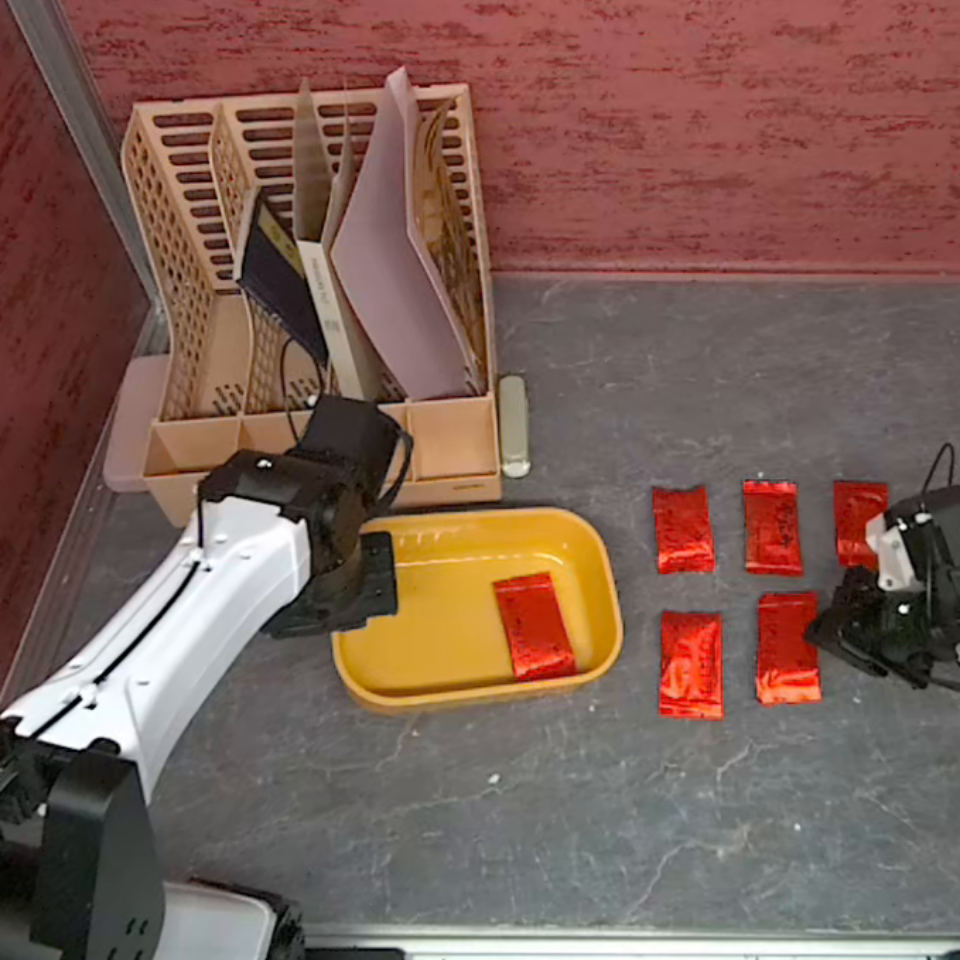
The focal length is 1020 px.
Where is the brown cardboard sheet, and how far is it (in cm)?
(310, 150), 101.3 cm
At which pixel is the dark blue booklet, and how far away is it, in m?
(269, 274), 0.999 m
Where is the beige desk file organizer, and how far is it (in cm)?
(308, 253), 84.1 cm
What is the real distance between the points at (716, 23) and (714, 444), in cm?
42.7
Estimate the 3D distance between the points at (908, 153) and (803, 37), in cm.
20.1
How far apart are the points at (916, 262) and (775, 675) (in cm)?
58.7
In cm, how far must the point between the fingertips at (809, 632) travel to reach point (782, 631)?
2.5
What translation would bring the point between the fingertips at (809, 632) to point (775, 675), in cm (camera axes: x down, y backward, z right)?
3.3, 1.8, -3.3
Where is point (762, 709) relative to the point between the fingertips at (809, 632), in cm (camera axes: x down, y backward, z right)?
6.4, 1.3, -4.4
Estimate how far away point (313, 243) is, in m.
0.83
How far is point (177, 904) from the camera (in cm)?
53.8
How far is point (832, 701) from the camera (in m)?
0.91
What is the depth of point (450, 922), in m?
0.79
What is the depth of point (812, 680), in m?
0.89
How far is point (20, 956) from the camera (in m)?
0.42
